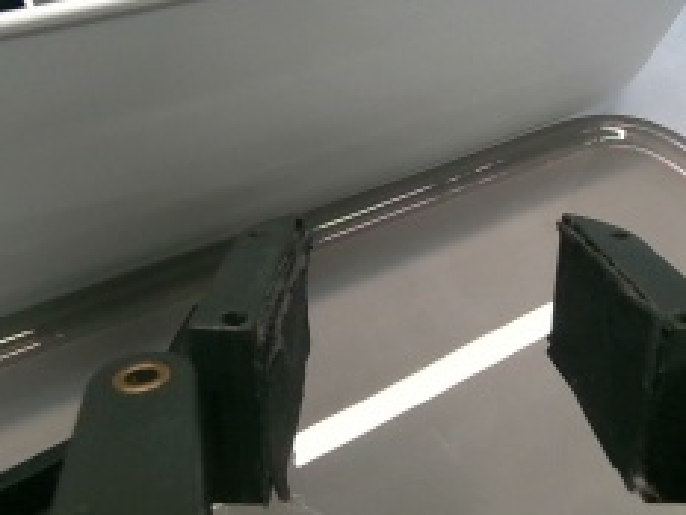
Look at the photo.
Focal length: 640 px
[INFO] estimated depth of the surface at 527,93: 16.9 cm
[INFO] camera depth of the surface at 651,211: 17.9 cm
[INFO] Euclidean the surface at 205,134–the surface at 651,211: 12.8 cm
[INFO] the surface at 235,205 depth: 14.7 cm
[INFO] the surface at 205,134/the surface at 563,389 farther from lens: the surface at 563,389
